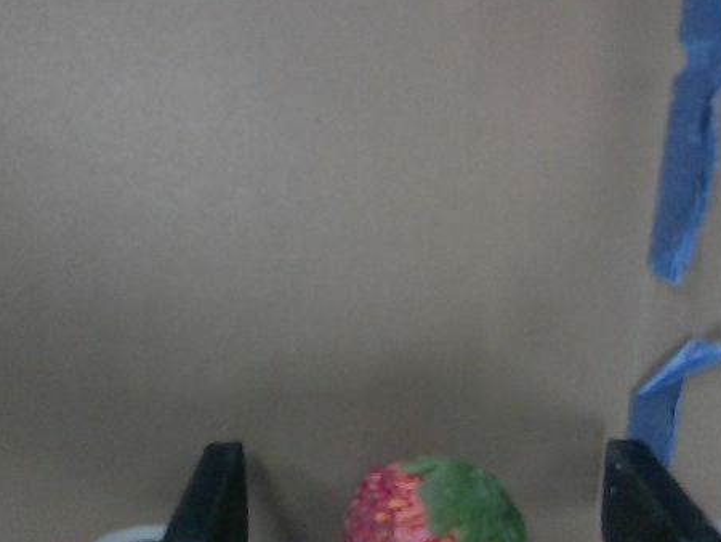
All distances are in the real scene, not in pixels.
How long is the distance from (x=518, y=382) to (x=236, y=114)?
0.237 feet

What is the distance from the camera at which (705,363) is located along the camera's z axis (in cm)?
14.3

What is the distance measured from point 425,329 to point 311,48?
2.14 inches

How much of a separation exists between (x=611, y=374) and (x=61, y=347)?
0.105 meters

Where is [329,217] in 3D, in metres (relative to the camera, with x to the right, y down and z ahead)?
(-0.006, -0.010, 0.136)

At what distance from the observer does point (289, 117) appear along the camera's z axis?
0.132 meters

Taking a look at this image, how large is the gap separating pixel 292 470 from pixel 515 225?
65 mm

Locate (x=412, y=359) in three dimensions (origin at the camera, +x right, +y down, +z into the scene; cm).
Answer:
(1.0, 1.7, 14.3)

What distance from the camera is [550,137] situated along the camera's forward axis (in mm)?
133

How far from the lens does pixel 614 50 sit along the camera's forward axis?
129 millimetres

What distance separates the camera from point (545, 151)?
0.133m

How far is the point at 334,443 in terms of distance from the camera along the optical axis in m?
0.147

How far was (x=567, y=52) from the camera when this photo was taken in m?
0.129

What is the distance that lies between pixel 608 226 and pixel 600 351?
2.4 centimetres

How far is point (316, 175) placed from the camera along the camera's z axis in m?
0.135

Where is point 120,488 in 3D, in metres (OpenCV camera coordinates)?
(-0.048, 0.044, 0.149)

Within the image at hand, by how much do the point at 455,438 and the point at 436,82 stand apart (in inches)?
2.67

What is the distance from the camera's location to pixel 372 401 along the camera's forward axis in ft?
0.476
